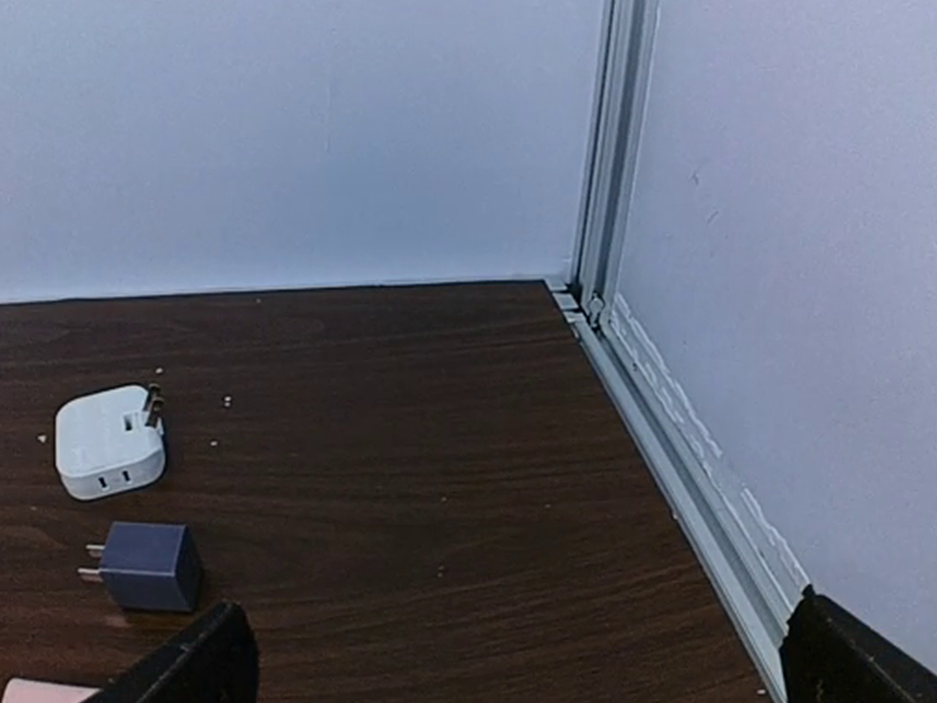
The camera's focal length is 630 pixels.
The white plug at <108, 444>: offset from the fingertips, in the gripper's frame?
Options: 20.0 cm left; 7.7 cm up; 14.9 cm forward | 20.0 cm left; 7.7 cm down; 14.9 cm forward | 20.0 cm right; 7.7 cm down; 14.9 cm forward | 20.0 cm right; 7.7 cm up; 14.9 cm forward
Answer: 20.0 cm left; 7.7 cm down; 14.9 cm forward
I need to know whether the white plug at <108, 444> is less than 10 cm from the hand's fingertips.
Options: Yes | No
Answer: No
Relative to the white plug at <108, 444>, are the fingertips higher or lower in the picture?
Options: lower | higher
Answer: lower
